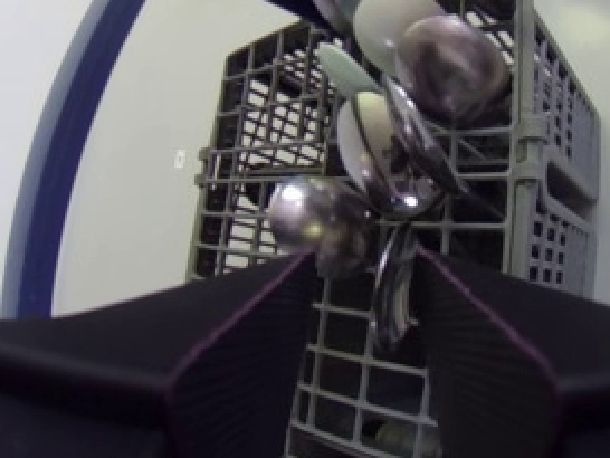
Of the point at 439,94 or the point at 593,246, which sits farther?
the point at 593,246

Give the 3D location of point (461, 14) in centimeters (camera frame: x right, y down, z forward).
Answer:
(5.0, -6.8, 14.7)

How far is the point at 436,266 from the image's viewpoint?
0.093 meters

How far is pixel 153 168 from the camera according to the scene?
0.510 m

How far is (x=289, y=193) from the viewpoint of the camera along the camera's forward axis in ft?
0.463

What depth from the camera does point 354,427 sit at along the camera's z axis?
0.153 m

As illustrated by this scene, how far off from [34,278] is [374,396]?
0.103 m

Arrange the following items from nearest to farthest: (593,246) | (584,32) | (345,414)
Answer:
(345,414) → (593,246) → (584,32)

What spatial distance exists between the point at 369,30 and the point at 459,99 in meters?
0.031

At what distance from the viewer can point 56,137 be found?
0.104m

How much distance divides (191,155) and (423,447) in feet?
1.237

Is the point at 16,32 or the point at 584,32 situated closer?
the point at 584,32

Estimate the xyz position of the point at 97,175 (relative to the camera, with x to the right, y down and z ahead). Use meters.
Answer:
(-0.269, -0.060, 0.614)

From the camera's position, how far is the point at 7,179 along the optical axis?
23.58 inches

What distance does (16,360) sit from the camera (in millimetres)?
45

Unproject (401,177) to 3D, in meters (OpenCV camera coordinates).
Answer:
(0.027, -0.014, 0.139)

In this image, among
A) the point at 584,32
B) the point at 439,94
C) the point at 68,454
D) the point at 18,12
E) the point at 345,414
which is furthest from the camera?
the point at 18,12

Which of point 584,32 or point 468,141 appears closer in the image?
point 468,141

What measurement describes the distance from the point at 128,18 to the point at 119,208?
47.0cm

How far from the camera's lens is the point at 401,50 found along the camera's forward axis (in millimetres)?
128

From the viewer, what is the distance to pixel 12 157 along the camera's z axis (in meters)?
0.600

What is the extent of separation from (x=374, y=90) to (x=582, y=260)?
0.120 metres

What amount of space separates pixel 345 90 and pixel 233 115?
89 mm
